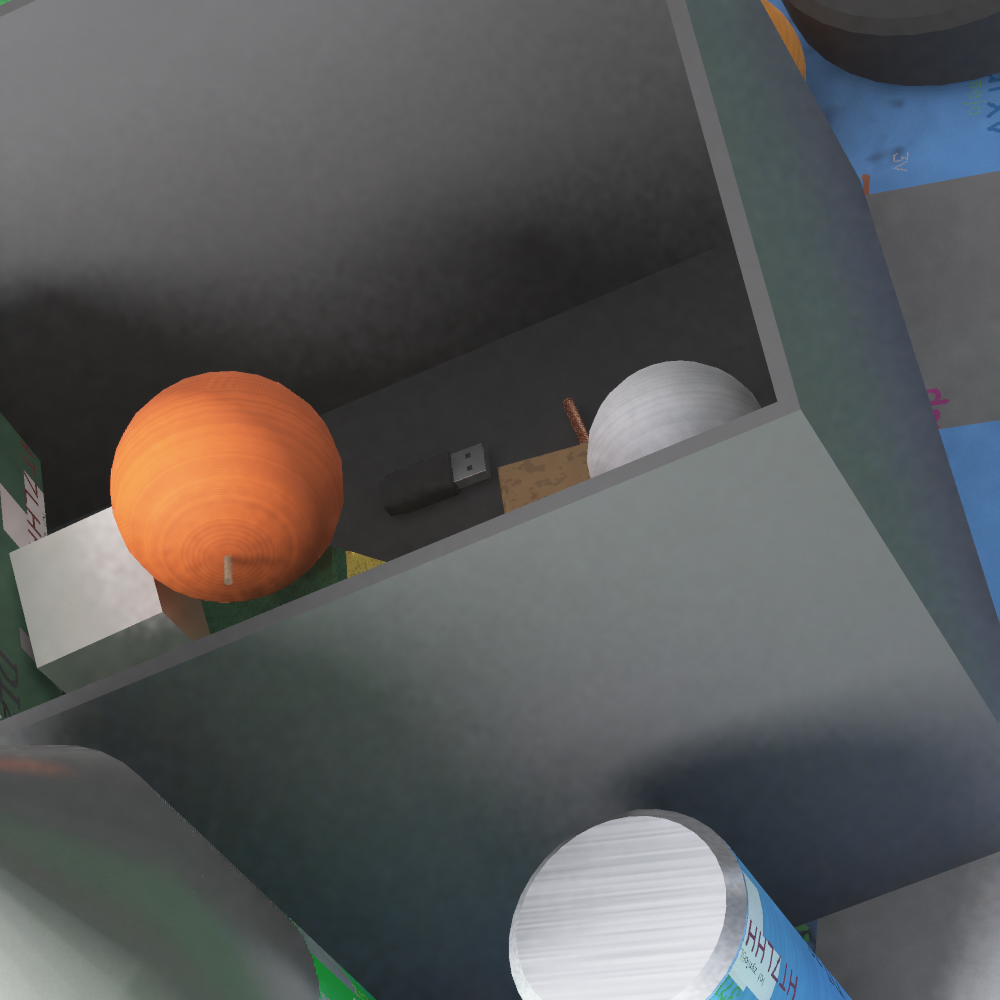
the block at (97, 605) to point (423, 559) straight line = 22.0 cm
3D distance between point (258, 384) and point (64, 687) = 11.5 cm
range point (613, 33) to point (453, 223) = 9.2 cm
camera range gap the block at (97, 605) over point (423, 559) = 19.4 cm
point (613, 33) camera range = 105.5 cm
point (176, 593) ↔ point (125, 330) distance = 12.3 cm
